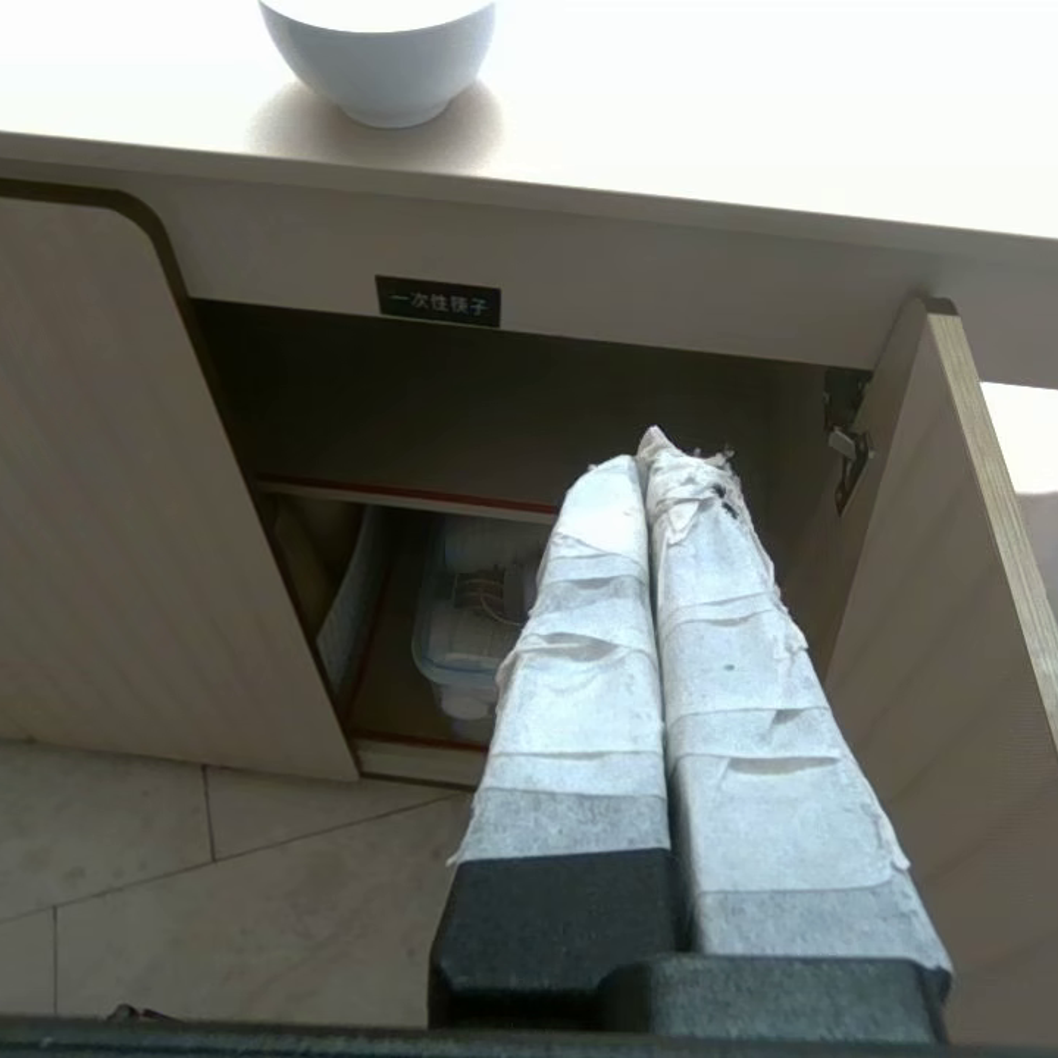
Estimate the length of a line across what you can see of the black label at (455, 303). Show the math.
Real size ~ 6.7 cm
Edge pixels: (377, 295), (500, 309)
Apparent size = sqrt((500 - 377)**2 + (309 - 295)**2) = 124 px
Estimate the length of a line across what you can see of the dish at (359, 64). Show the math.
Real size ~ 8.4 cm
Edge pixels: (288, 64), (482, 64)
Apparent size = 482 - 288 = 194 px
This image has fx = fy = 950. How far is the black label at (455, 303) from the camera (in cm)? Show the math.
Distance = focal length * real size / apparent size = 950 * 6.7 / 124 = 51.3 cm
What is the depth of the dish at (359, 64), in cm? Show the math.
Distance = focal length * real size / apparent size = 950 * 8.4 / 194 = 41.1 cm
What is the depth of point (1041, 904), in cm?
33.7
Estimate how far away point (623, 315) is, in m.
0.50
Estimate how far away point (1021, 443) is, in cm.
74.2
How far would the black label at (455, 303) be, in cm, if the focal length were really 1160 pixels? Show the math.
Distance = focal length * real size / apparent size = 1160 * 6.7 / 124 = 62.7 cm
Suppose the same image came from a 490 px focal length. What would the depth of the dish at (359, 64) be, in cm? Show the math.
Distance = focal length * real size / apparent size = 490 * 8.4 / 194 = 21.2 cm
